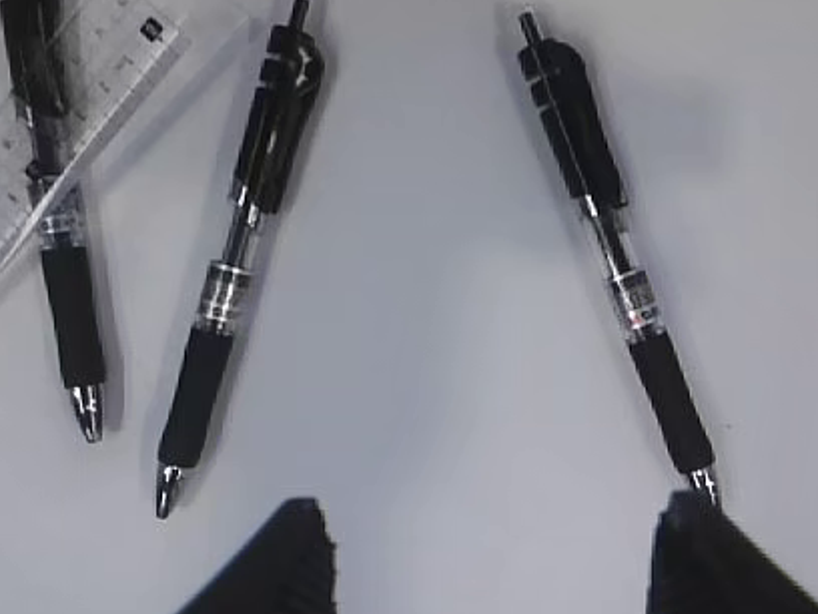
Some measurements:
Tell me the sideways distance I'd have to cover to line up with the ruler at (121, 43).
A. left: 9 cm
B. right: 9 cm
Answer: A
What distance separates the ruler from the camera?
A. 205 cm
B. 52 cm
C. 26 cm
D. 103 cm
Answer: C
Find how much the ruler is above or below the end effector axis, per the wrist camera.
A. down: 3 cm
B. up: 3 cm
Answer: B
